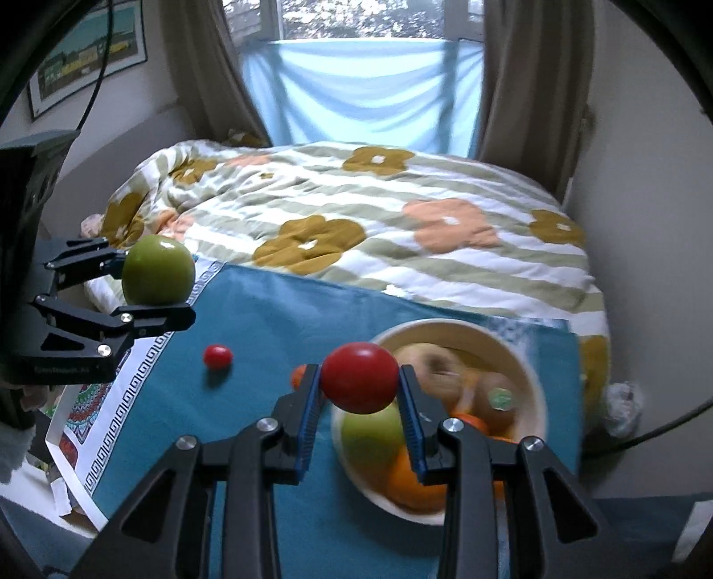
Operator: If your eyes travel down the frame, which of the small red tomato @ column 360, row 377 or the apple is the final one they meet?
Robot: the small red tomato
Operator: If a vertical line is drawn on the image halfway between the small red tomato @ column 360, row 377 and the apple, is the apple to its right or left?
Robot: left
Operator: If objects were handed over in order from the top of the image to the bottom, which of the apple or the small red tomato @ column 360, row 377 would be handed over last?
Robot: the small red tomato
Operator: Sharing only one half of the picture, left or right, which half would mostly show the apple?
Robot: left
